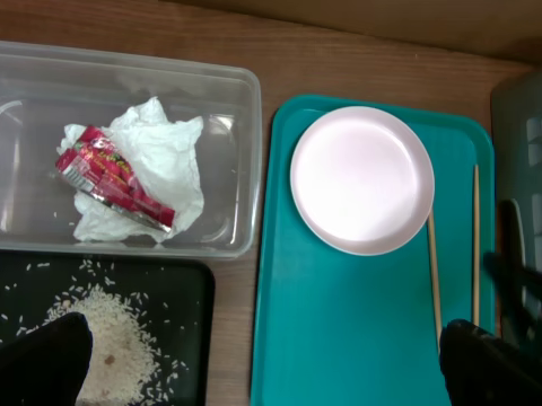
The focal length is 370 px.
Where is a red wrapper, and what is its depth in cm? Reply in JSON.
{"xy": [92, 165], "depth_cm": 37.8}
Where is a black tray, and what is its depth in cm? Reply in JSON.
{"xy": [177, 281], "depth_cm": 42.3}
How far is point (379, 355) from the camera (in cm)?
44.8
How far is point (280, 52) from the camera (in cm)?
48.4
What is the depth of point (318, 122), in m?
0.454
